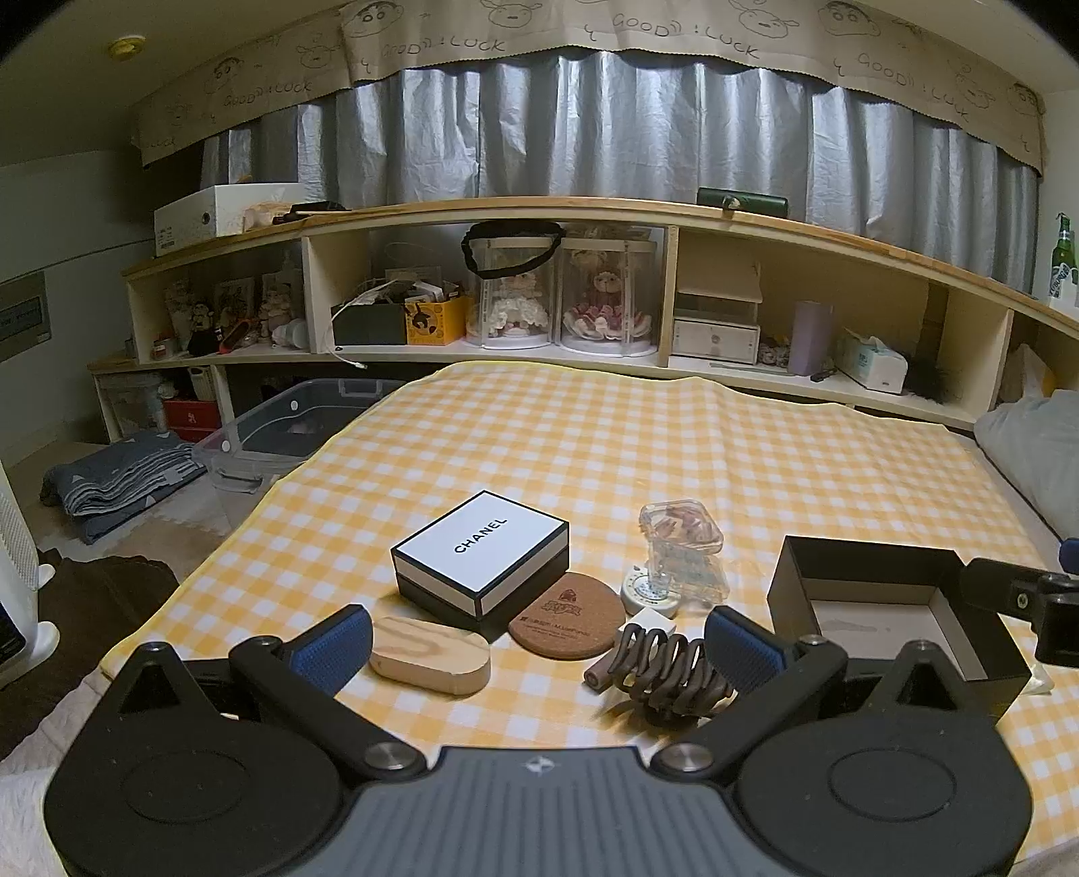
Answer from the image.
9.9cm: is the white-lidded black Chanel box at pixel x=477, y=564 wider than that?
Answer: Yep.
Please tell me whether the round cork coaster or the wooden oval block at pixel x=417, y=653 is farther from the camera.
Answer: The round cork coaster is the more distant one.
